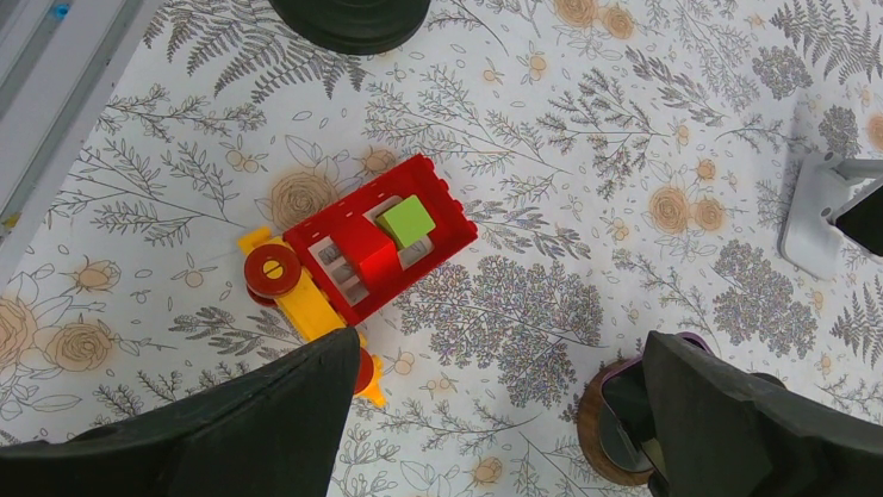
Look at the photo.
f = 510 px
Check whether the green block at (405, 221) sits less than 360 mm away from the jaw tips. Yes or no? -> Yes
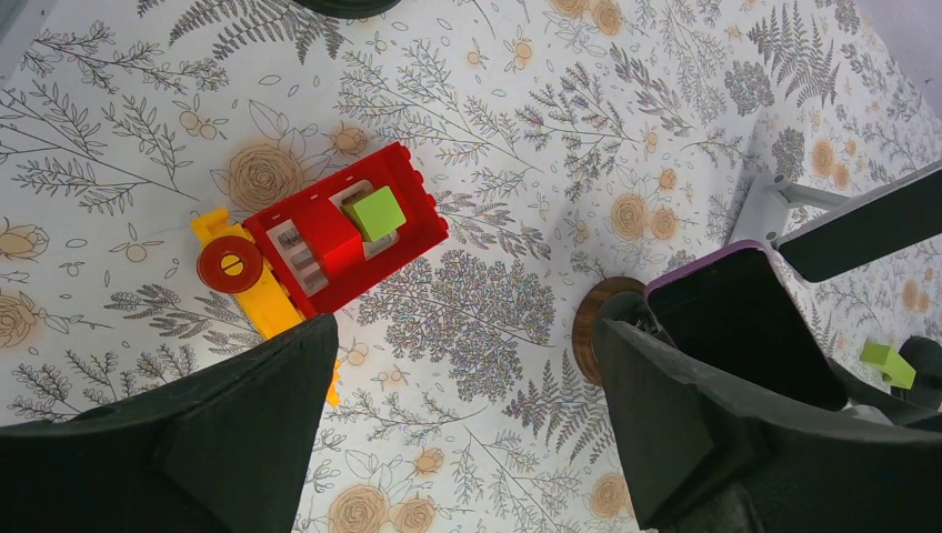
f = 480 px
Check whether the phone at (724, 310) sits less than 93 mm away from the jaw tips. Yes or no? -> No
